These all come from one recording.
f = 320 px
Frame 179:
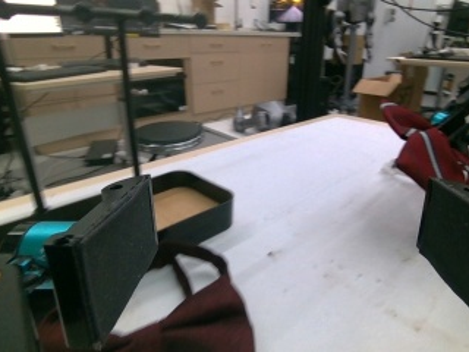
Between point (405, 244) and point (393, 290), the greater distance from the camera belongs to point (405, 244).
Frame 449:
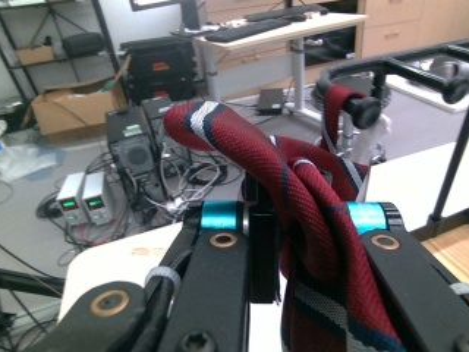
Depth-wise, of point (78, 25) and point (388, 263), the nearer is point (388, 263).
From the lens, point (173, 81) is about 102 inches away.
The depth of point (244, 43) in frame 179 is 125 inches.
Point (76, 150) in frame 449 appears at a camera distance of 84 inches.
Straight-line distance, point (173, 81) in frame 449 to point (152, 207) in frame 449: 58 inches.
